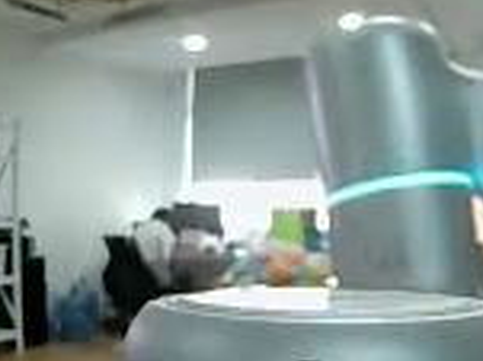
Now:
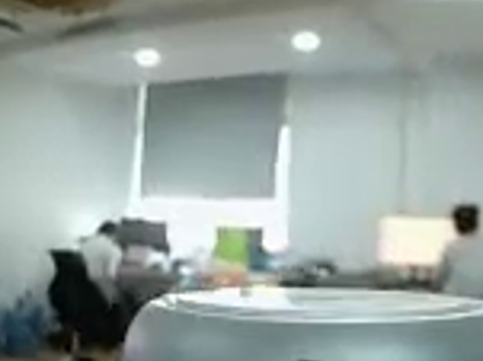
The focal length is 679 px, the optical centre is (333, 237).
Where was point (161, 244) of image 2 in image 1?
[214, 227]
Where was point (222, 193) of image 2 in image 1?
[274, 175]
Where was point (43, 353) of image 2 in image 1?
[98, 337]
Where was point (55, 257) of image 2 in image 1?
[109, 243]
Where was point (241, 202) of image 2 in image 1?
[294, 184]
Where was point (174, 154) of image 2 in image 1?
[225, 138]
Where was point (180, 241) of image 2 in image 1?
[234, 224]
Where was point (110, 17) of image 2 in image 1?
[156, 4]
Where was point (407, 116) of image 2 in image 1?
hidden
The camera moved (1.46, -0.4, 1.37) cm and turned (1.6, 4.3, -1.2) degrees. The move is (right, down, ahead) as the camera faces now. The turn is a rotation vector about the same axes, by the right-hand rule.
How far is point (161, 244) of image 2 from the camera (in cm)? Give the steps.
Same point in image 1: (214, 227)
Lens distortion: small
Without the rotation = (214, 227) rotated by (-1.6, -4.3, 1.2) degrees = (161, 243)
Disparity in y = 243 - 244 = -1 px, too small to triangulate
Depth by eye ~ 544.6 cm
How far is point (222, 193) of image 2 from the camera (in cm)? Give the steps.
Same point in image 1: (274, 175)
Lens distortion: small
Without the rotation = (274, 175) rotated by (-1.6, -4.3, 1.2) degrees = (224, 192)
Disparity in x = 224 - 222 = 2 px, too small to triangulate
Depth by eye ~ 543.9 cm
